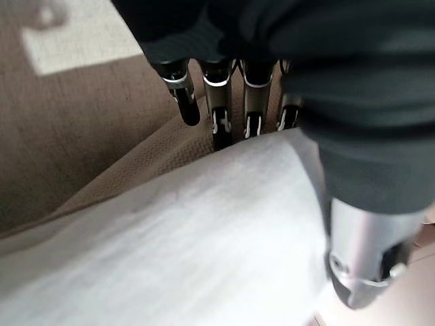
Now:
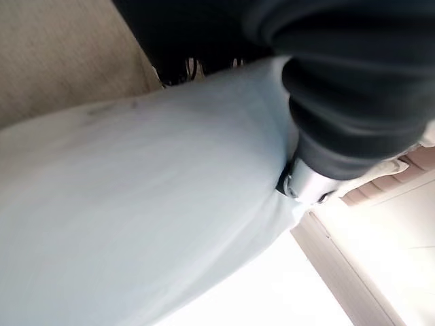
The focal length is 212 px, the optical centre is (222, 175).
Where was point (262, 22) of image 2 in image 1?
moved
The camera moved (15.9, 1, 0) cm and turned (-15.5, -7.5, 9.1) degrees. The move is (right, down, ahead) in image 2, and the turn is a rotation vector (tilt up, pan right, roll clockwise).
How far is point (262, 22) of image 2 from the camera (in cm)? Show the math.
In image 1: it moved, so can't triangulate
Depth ≈ 13.3 cm
